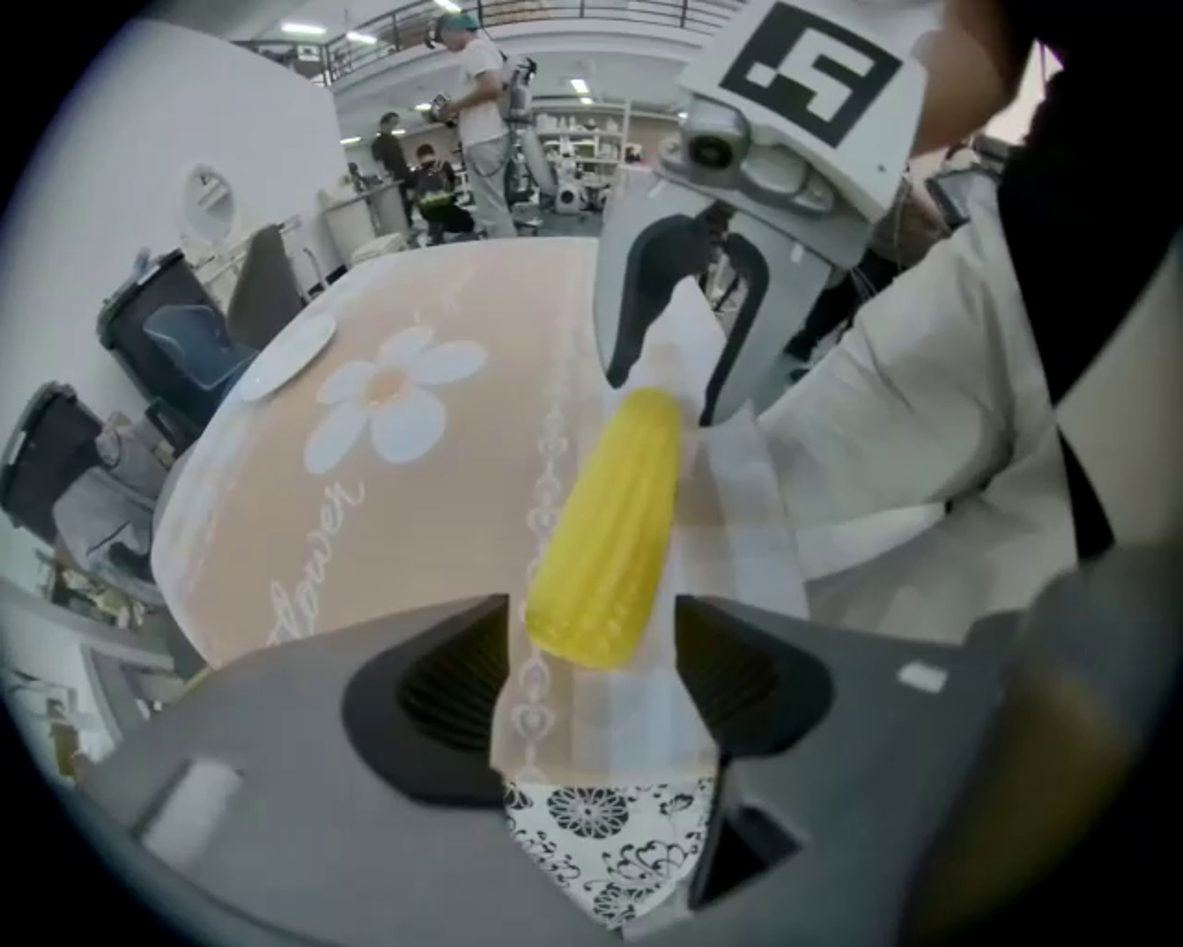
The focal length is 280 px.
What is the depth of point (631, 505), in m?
0.114
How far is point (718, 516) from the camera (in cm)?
15.6
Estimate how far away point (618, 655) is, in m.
0.086
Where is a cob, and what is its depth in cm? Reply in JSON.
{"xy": [588, 603], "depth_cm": 9.1}
